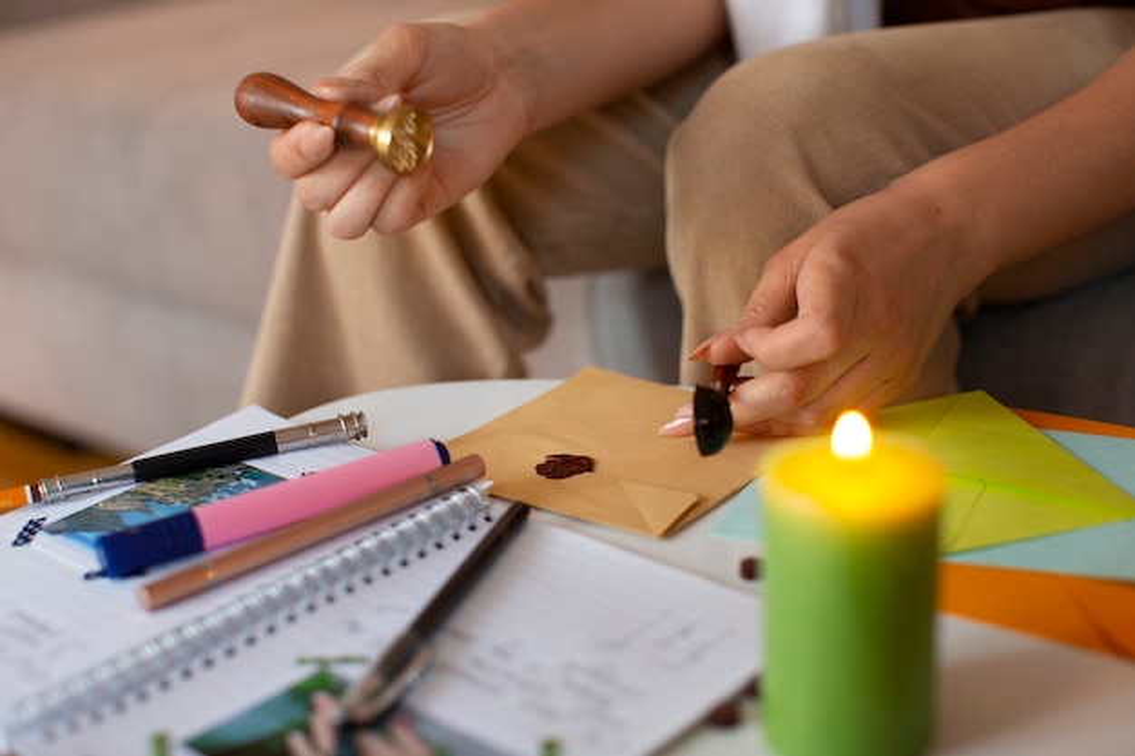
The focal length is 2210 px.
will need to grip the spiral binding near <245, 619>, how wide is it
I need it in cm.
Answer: 1.6
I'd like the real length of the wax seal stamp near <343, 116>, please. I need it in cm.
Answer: 8.4
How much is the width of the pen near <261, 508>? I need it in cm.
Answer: 1.5
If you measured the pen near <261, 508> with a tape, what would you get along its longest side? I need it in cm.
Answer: 13.3
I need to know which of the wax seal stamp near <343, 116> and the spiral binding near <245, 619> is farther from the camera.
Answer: wax seal stamp
